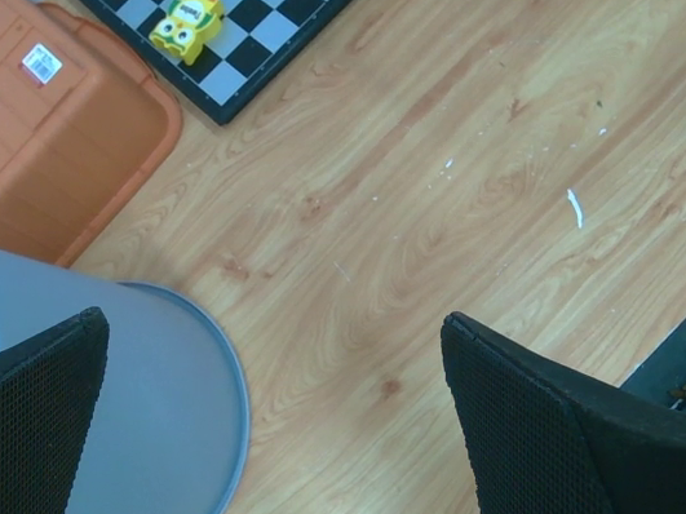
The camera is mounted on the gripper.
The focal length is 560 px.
Operator: Which is farther away in this picture, the point at (636, 444) or the point at (461, 204)?
Robot: The point at (461, 204).
Operator: What depth does the camera see the point at (538, 450) at?
Robot: 101 mm.
Operator: What's nearer the camera in this picture, the point at (383, 21) or the point at (88, 145)?
Robot: The point at (88, 145).
Operator: How far off is the point at (503, 102) from whoever took this picture?
Robot: 507 mm.
